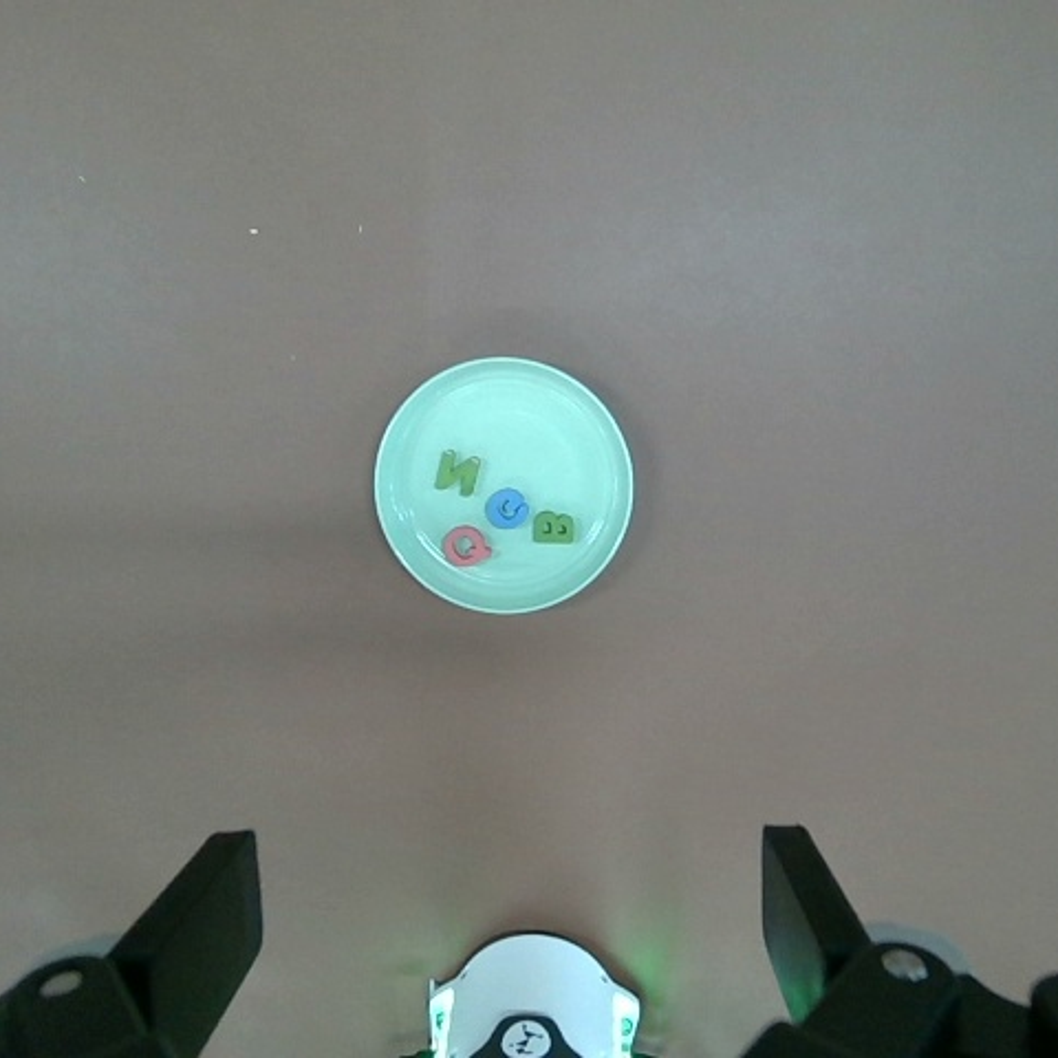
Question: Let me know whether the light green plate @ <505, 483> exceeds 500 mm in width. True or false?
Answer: false

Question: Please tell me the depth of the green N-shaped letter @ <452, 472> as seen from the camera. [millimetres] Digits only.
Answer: 674

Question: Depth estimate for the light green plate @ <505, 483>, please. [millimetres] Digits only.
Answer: 676

